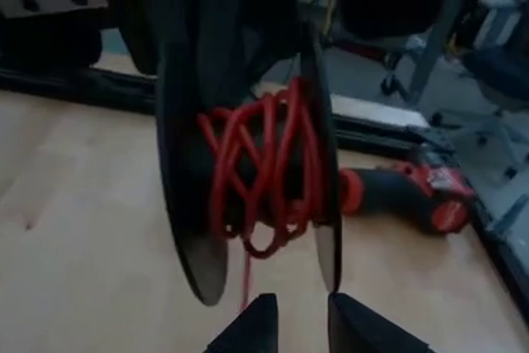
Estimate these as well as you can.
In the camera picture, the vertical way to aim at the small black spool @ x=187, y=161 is up.
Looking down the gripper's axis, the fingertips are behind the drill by 36.5 cm.
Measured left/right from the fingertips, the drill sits 16.2 cm right.
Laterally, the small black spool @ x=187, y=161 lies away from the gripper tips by 2.8 cm left.
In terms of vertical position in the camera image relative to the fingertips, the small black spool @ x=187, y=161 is further up.
